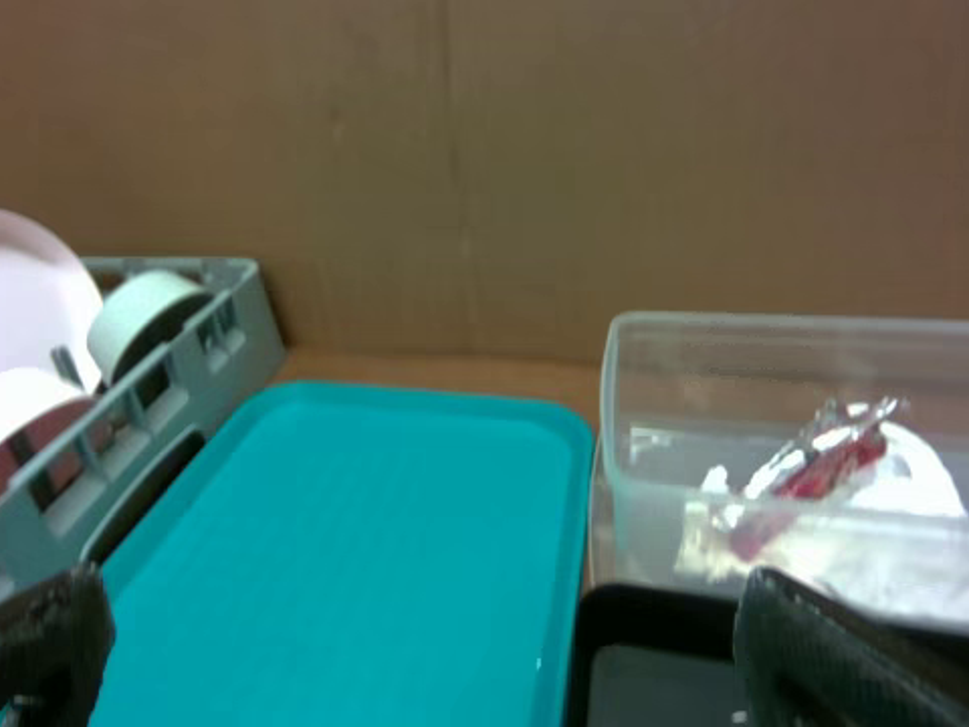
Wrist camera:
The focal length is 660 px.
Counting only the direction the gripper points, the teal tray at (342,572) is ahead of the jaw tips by 259 millimetres.
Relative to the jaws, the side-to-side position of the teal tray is 53 millimetres left.
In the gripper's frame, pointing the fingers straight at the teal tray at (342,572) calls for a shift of 53 millimetres left and 232 millimetres down.
